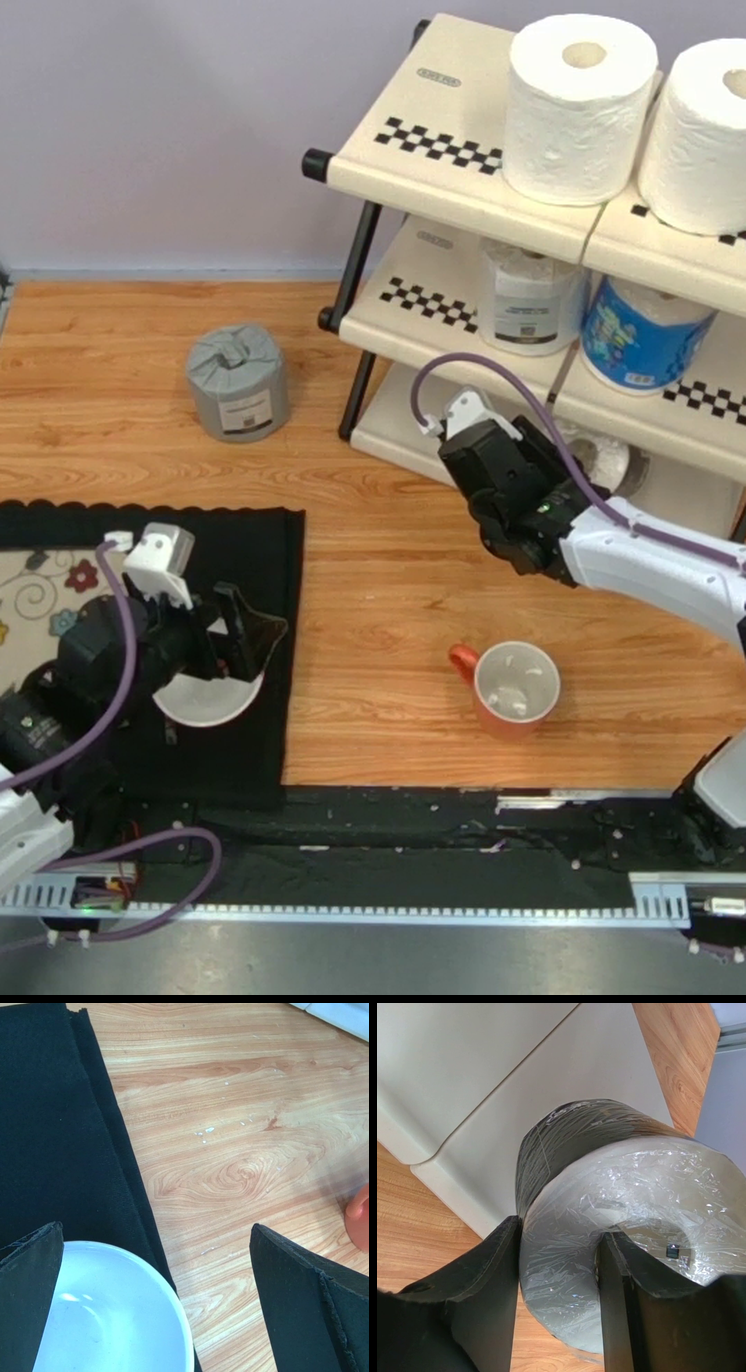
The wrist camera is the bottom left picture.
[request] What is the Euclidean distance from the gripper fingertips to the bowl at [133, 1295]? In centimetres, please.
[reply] roughly 5.3 centimetres
